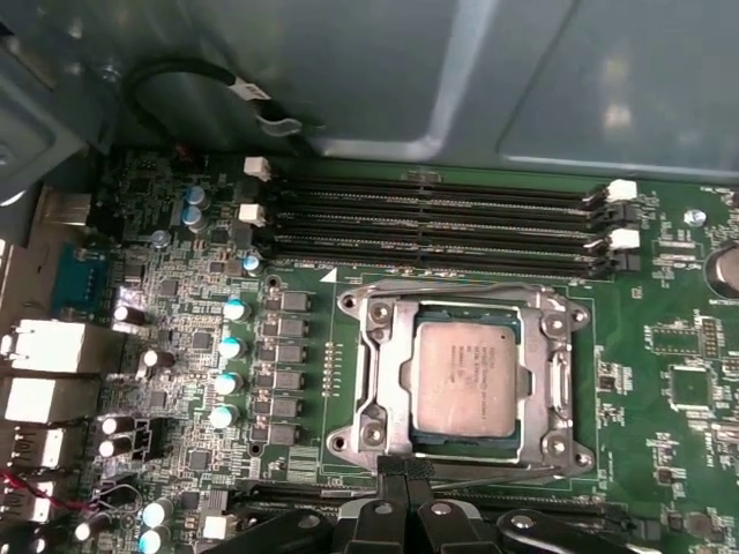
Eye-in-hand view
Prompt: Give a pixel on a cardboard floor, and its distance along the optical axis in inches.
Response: I can't see the cardboard floor here.

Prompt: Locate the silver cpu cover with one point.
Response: (386, 359)

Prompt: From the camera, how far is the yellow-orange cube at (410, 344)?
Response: This image doesn't seem to have a yellow-orange cube in it.

